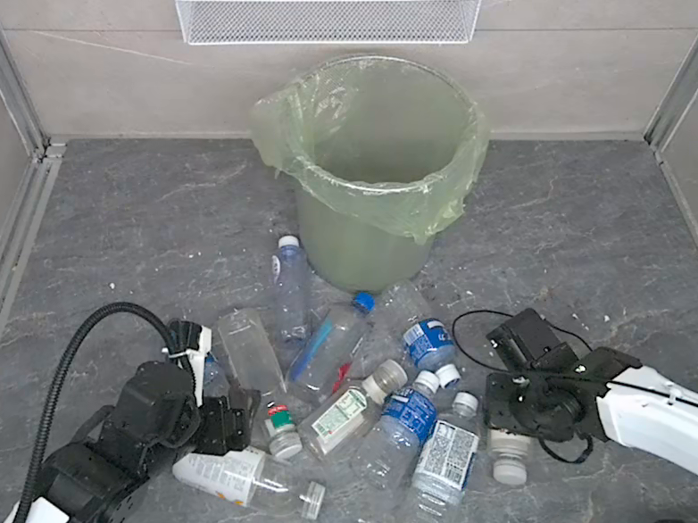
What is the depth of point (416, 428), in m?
0.830
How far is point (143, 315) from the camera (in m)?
0.672
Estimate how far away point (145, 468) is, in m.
0.631
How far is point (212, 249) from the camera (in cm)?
107.7
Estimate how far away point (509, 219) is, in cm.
111.3
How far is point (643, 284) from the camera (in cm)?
102.9
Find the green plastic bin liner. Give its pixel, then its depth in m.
(378, 134), 1.015 m
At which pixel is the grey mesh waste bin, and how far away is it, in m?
(358, 253), 0.971 m
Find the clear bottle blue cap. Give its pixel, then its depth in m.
(335, 335), 0.957 m
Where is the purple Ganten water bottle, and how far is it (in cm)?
(291, 274), 102.8 cm
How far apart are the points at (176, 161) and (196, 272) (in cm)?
25.4
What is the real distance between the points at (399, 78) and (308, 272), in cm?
33.4
